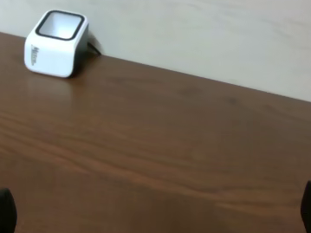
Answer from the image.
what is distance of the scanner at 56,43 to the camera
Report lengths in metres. 0.475 metres
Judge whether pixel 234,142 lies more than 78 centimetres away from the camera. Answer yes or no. No
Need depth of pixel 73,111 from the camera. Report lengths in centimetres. 42.4 centimetres
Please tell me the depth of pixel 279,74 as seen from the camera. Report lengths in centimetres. 59.3 centimetres
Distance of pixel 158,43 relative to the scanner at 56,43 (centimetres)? 21.5 centimetres
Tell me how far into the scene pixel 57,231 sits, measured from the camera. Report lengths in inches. 10.2 inches
